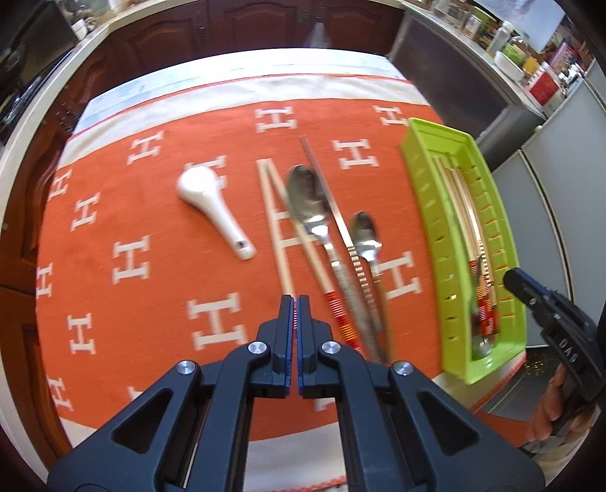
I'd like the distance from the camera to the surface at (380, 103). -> 0.306 meters.
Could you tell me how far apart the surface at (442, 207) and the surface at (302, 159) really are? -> 0.158 meters.
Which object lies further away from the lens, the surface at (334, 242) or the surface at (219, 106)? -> The surface at (219, 106).
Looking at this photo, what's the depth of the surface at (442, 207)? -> 0.198 meters.
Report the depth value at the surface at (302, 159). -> 0.250 meters.
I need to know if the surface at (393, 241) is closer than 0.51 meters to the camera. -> Yes.
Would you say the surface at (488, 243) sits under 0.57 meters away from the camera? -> Yes.
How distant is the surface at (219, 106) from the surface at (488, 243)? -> 0.405 meters.
